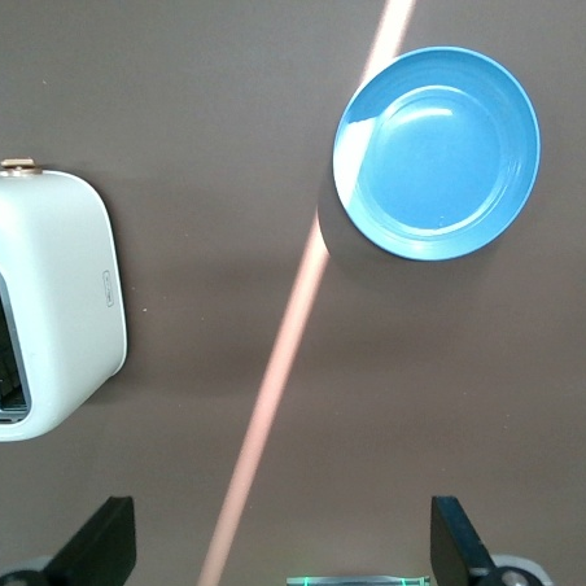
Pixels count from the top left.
Gripper should close in on the white toaster. Down or up in the image? up
Tell me: right or left, which way does the blue plate seen at column 437, row 149 have to move to be centred across the width of the photo? left
Say the robot moves its gripper 10 inches forward in the direction it's pointing. Would the fingertips end up past where they'd be level with the blue plate seen at column 437, row 149? no
